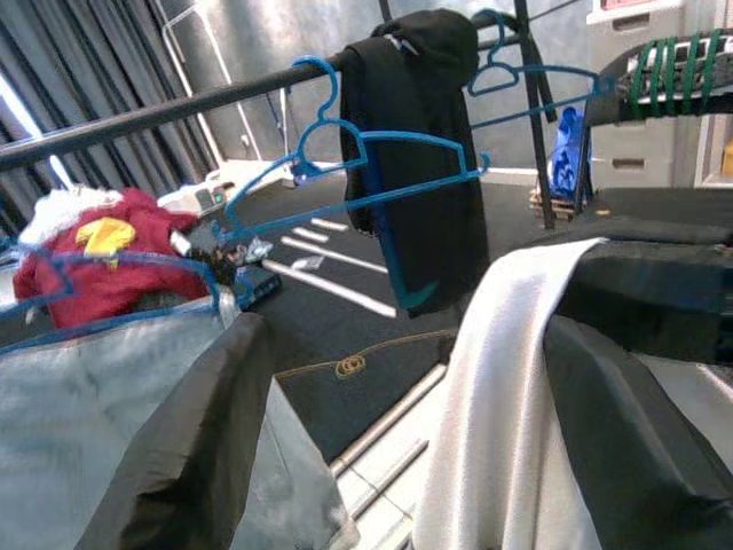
Question: What's the range from the camera to the spot at <55, 146>?
Answer: 37.0 centimetres

Question: Where along the depth axis is the spot at <79, 393>, counting from the camera?
Answer: 39.6 centimetres

Question: Now determine: the spot at <373, 226> or the spot at <478, 386>, which is farther from the camera?
Answer: The spot at <373, 226>

